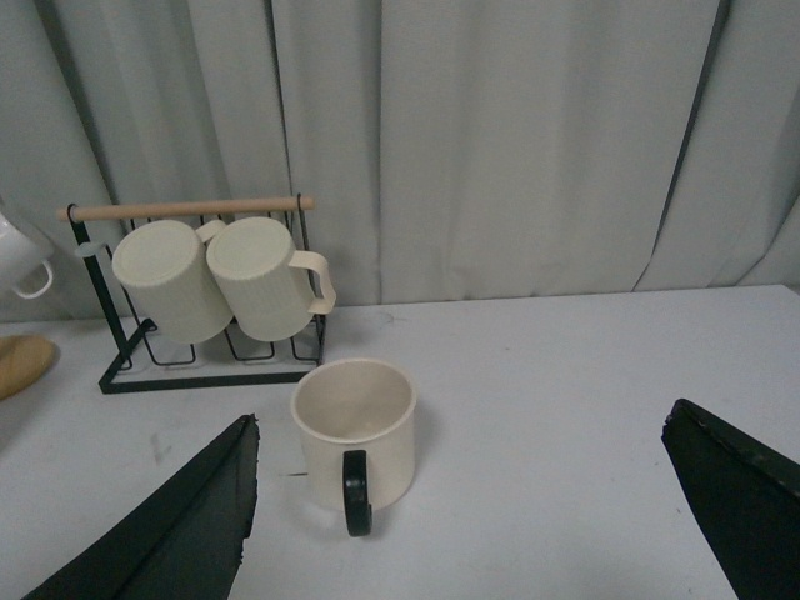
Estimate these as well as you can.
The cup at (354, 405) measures 81mm across.
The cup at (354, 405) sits 433mm from the camera.
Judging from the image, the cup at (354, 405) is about 135mm long.
